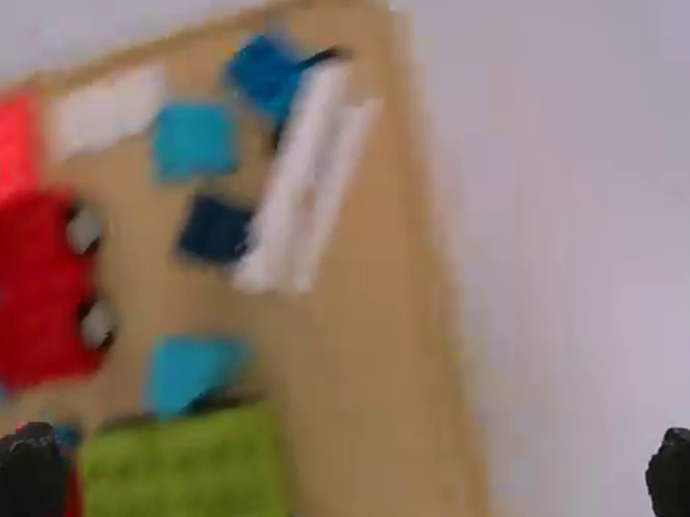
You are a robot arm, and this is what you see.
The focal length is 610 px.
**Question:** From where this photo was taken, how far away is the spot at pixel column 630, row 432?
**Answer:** 24.2 centimeters

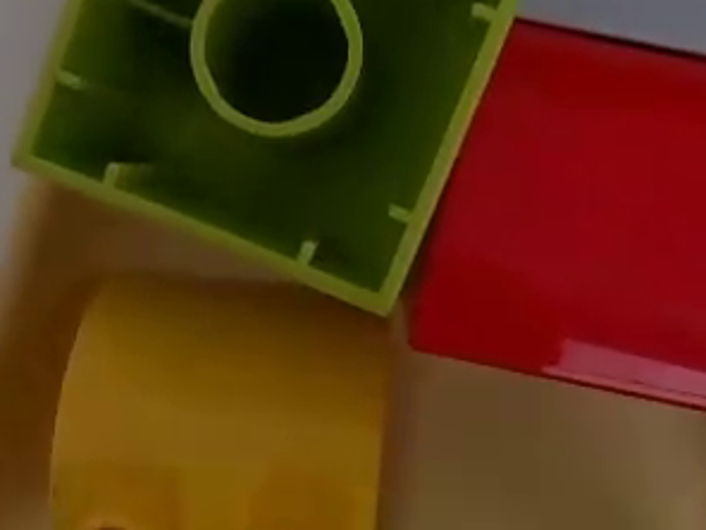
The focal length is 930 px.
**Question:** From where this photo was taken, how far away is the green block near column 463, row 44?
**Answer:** 7.3 centimeters

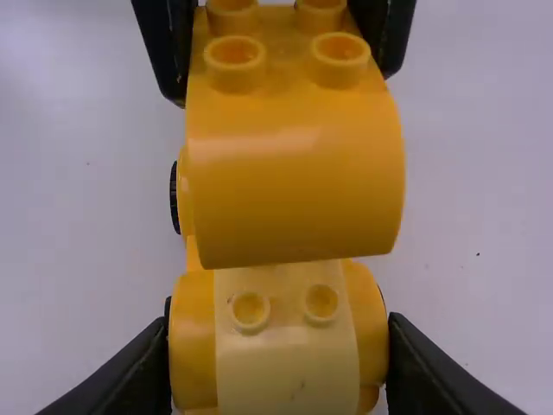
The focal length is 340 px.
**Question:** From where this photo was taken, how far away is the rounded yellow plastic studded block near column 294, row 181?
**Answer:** 5.1 centimeters

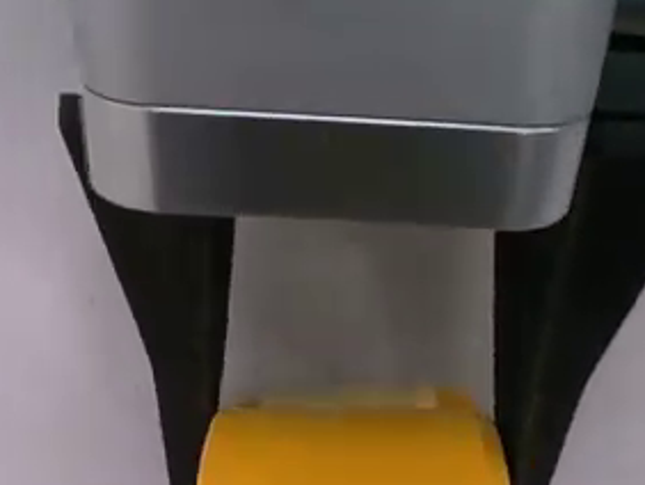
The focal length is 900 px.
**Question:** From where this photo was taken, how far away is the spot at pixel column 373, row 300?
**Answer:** 20.7 centimeters

